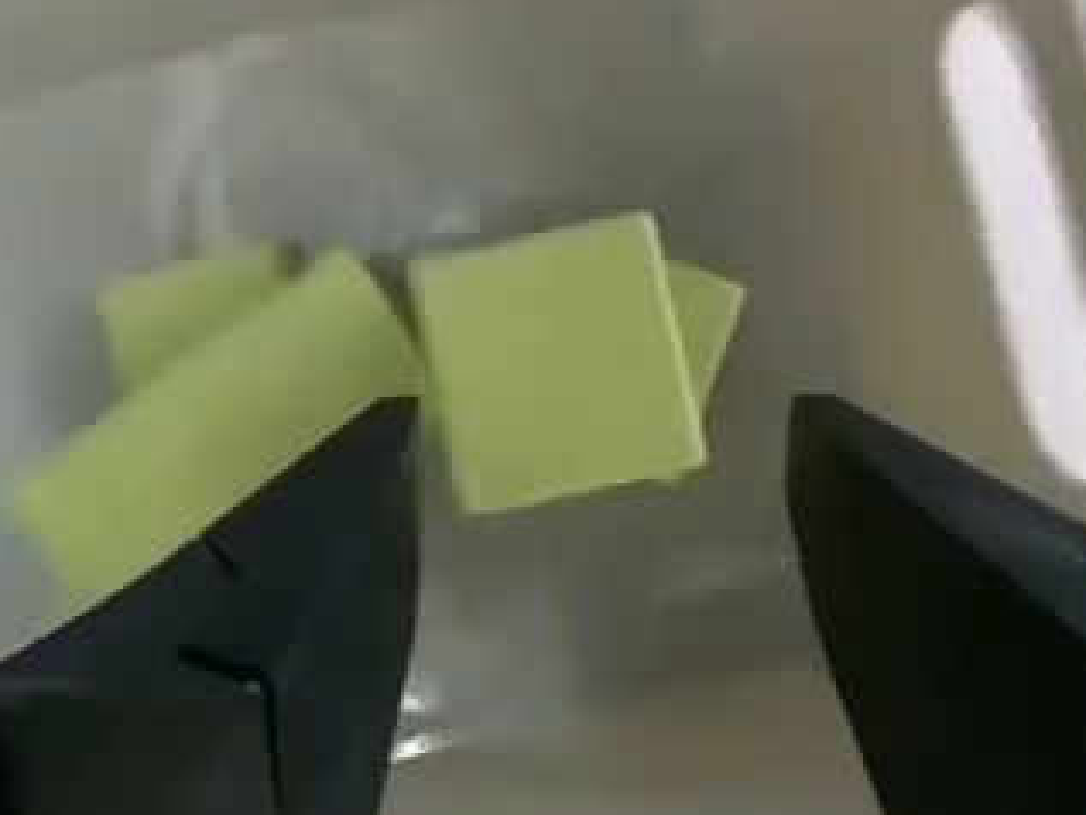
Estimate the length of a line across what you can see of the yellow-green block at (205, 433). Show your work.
Actual size: about 5.9 cm
Edges: (41, 543), (389, 312)
Size in the image = sqrt((389 - 41)^2 + (543 - 312)^2) = 418 px
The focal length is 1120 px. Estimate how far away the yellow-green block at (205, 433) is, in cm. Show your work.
Depth = focal length * actual size / size in the image = 1120 * 5.9 / 418 = 15.8 cm
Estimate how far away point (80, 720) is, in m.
0.04
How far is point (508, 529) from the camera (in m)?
0.19
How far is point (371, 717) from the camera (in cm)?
8.1
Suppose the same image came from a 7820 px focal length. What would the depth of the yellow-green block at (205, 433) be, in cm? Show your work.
Depth = focal length * actual size / size in the image = 7820 * 5.9 / 418 = 110.4 cm
